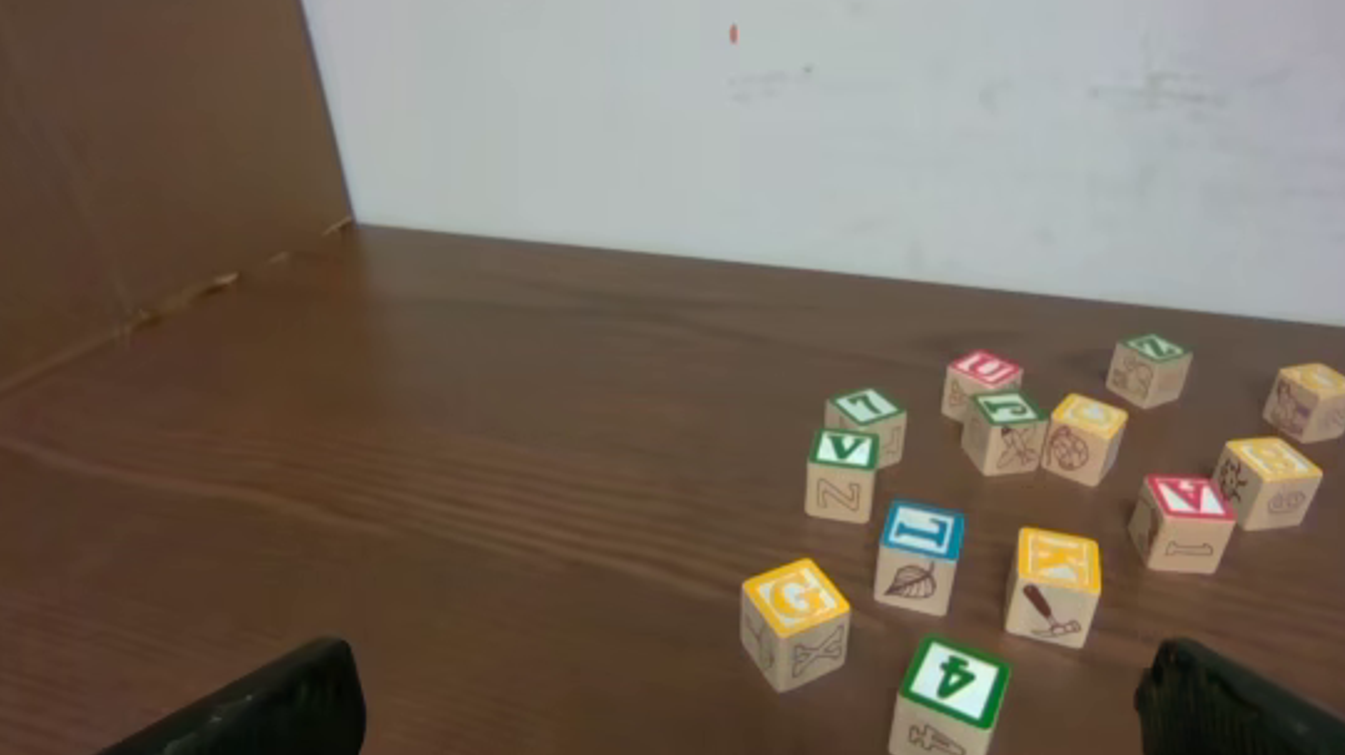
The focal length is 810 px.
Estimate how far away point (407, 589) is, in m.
0.34
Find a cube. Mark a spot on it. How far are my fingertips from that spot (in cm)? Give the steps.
Where the fingertips would meet: pixel (737, 685), depth ≈ 9.5 cm
Cube: pixel (957, 676), depth ≈ 26.3 cm
Forward = object depth - fingertip depth = 26.3 - 9.5 = 16.8 cm
Right of the fingertips ≈ 7.0 cm
Down from the fingertips ≈ 5.6 cm
Total distance = √(forward² + right² + down²) = √(16.8² + 7.0² + 5.6²) = 19.0 cm
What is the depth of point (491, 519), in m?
0.38
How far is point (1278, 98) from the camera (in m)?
0.50
